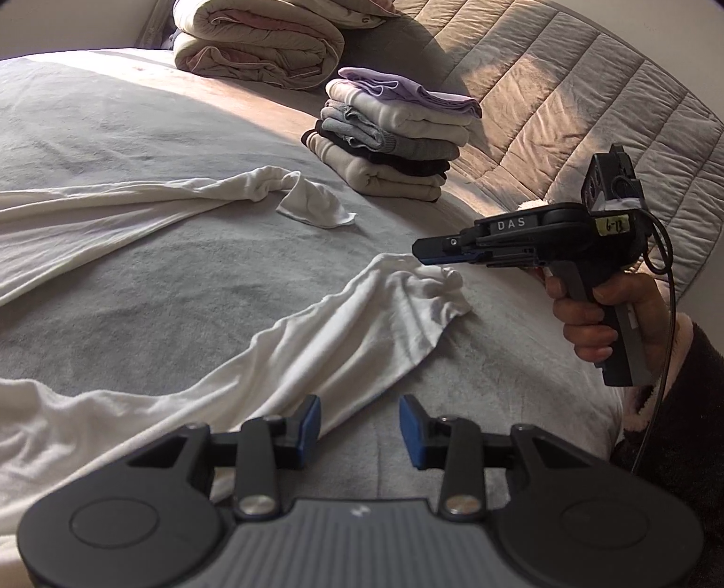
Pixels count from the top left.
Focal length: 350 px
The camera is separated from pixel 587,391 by thirty-four centimetres.
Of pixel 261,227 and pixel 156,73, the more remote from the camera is pixel 156,73.
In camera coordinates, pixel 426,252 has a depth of twenty-nine centimetres.
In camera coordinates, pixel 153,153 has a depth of thirty-three centimetres.
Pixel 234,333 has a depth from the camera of twenty centimetres.
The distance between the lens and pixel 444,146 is fifty-one centimetres.
